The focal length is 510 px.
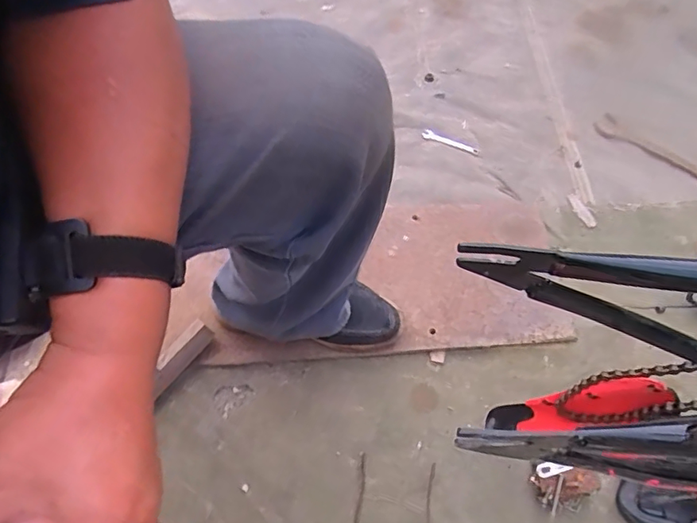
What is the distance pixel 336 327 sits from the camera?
68.2 centimetres

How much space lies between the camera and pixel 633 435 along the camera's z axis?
0.258 m

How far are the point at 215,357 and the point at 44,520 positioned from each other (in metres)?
0.510

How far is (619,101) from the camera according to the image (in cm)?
87.6

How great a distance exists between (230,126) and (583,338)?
617 millimetres

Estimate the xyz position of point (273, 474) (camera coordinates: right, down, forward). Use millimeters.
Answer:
(-94, 272, 657)

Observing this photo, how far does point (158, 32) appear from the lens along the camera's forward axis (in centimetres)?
28.6

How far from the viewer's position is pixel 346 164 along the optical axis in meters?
0.337

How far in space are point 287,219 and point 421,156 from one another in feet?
1.941

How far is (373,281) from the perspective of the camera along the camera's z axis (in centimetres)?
78.1

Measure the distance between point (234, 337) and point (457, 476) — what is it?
363mm

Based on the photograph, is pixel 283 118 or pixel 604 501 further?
pixel 604 501

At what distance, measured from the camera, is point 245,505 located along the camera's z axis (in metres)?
0.642

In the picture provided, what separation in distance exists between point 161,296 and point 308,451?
1.507ft

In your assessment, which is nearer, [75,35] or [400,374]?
[75,35]

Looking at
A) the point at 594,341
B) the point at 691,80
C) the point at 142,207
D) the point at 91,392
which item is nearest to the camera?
the point at 91,392

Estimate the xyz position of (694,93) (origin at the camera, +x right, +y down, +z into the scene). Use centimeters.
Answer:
(63.8, -31.0, 91.0)

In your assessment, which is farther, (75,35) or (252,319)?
(252,319)

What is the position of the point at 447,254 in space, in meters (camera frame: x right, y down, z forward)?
(0.158, -0.011, 0.809)

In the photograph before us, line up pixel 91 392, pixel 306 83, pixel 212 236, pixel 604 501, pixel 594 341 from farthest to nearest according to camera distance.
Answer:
1. pixel 594 341
2. pixel 604 501
3. pixel 212 236
4. pixel 306 83
5. pixel 91 392

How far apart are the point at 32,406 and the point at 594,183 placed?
847 millimetres

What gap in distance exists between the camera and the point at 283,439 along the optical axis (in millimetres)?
684

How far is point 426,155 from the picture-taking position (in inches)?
36.15
